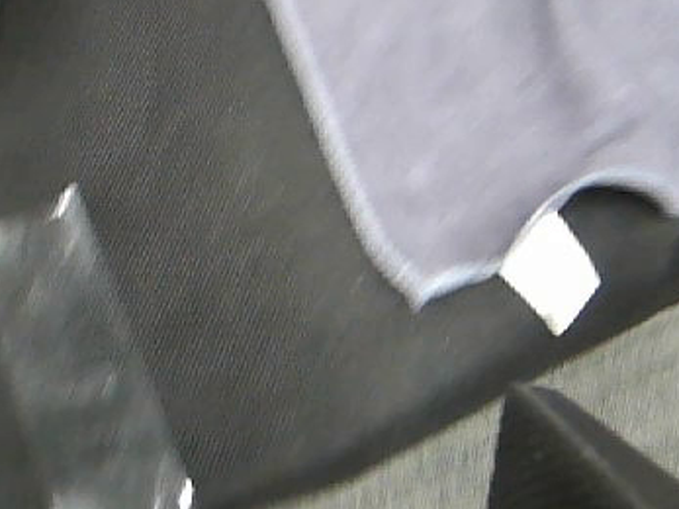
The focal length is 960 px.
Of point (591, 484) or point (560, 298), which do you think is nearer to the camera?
point (591, 484)

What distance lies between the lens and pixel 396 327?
1.210ft

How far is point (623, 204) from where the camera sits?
1.323 ft

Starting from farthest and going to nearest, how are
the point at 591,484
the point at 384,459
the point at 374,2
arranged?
the point at 374,2 > the point at 384,459 > the point at 591,484

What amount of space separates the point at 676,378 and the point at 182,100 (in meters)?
1.037

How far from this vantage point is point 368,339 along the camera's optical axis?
365 mm

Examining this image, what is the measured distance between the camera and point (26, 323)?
346mm

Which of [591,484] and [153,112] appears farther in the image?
[153,112]

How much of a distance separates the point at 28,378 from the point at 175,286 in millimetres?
63

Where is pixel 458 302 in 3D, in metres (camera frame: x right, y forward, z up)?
(0.045, 0.377, -0.018)

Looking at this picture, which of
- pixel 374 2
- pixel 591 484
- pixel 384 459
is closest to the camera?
pixel 591 484

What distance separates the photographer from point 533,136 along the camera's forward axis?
411mm

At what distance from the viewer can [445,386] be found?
364mm

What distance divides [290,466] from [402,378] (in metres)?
0.053

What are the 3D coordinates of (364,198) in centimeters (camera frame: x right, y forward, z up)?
(1.0, 38.8, 2.2)

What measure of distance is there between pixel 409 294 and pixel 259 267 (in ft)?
0.191

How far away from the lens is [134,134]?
0.383 metres

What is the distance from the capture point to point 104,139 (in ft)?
1.249

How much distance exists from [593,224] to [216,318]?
0.510 ft

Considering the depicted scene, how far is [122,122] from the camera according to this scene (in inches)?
15.14

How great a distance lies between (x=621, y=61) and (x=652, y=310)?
10.9 cm

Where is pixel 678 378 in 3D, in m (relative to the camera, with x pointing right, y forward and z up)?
(0.419, 1.286, -0.153)

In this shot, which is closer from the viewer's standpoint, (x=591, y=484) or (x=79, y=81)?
(x=591, y=484)
